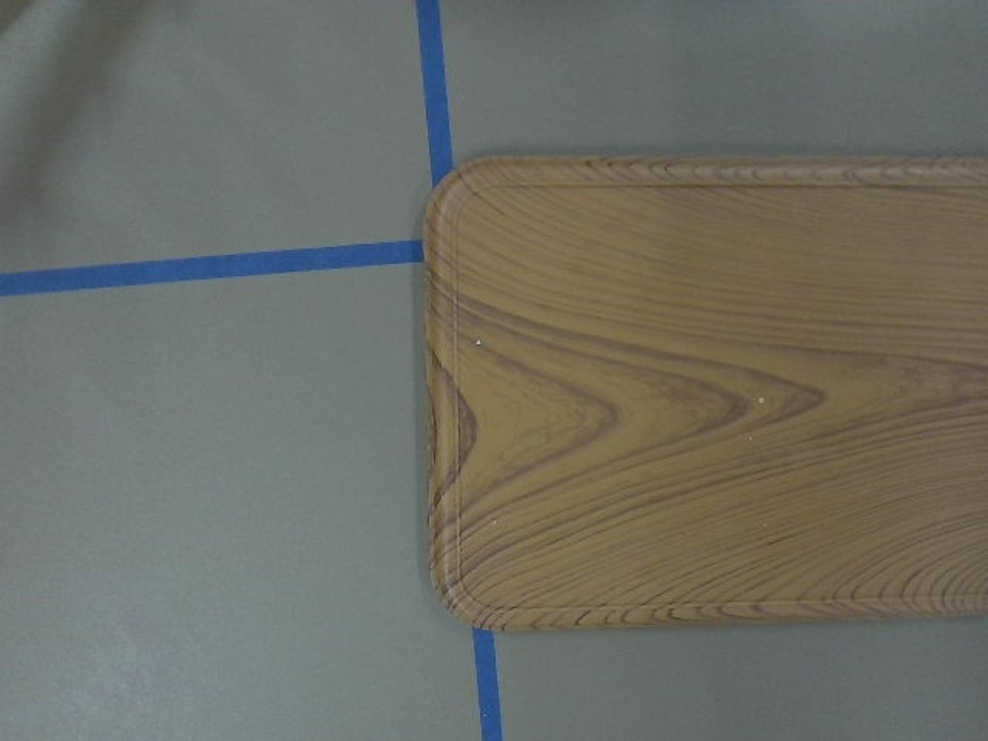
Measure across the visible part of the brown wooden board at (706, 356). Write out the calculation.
Actual size ~ 21.1 cm
Edges: (706, 161), (706, 621)
Size in the image = 621 - 161 = 460 px
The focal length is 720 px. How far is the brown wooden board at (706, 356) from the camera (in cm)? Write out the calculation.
Depth = focal length * actual size / size in the image = 720 * 21.1 / 460 = 33.0 cm
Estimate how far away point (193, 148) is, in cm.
31.4
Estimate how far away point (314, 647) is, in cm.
33.6
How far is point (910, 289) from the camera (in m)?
0.324
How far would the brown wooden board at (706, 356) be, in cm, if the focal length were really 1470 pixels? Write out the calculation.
Depth = focal length * actual size / size in the image = 1470 * 21.1 / 460 = 67.4 cm
